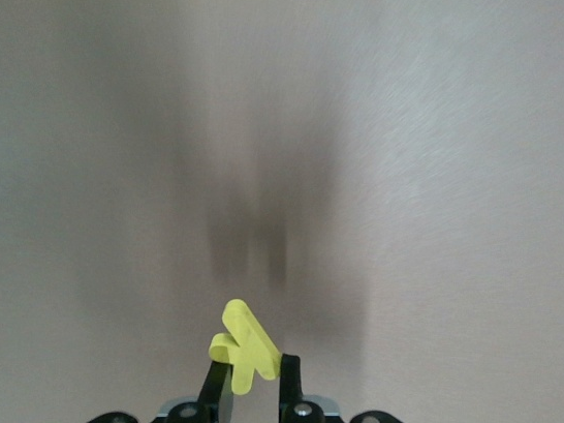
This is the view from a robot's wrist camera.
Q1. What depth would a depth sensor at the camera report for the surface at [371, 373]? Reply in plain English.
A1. That's 189 millimetres.

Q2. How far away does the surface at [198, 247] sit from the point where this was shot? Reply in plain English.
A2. I'd say 186 millimetres.

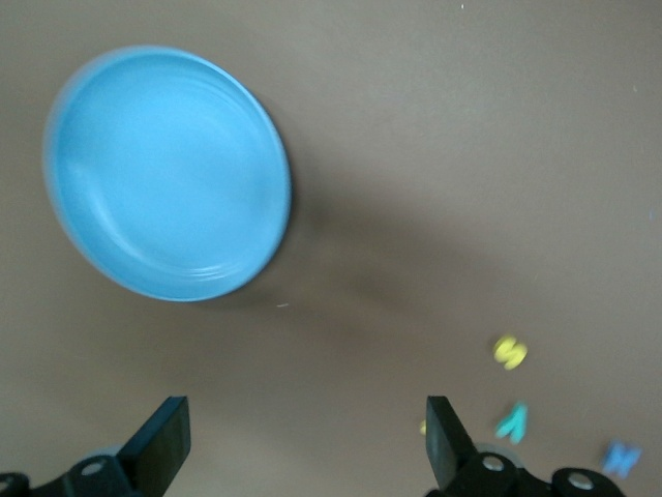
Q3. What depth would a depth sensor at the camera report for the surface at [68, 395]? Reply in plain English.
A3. That's 416 millimetres.

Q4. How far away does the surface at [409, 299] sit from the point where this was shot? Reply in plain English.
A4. I'd say 349 millimetres.

